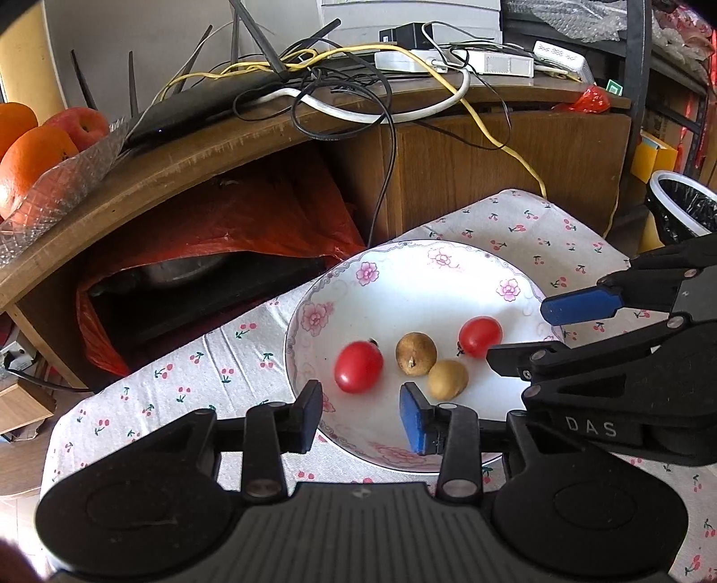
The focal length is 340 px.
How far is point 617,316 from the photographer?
22.4cm

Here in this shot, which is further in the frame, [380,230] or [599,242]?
[380,230]

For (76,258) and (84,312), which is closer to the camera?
(84,312)

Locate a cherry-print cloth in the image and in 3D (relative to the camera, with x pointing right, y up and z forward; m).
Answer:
(187, 358), at (-0.138, -0.038, 0.242)

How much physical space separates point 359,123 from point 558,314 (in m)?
0.199

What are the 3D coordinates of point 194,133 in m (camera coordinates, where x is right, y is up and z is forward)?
(-0.155, 0.167, 0.254)

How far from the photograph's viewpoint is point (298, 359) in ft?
0.691

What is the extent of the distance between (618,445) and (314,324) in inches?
7.94

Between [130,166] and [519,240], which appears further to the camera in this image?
[519,240]

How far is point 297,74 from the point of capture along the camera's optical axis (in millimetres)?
309

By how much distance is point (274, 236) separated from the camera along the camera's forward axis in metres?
0.326

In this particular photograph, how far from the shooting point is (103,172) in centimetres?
20.5

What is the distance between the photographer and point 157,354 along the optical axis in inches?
13.12

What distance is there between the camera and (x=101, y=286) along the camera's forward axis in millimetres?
275

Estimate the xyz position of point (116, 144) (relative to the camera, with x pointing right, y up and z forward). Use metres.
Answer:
(-0.208, 0.142, 0.202)

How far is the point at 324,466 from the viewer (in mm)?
189

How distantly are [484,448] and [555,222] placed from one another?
1.014 feet

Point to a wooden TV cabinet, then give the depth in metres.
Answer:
[463,176], 0.322 metres

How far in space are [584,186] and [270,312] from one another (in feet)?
1.526
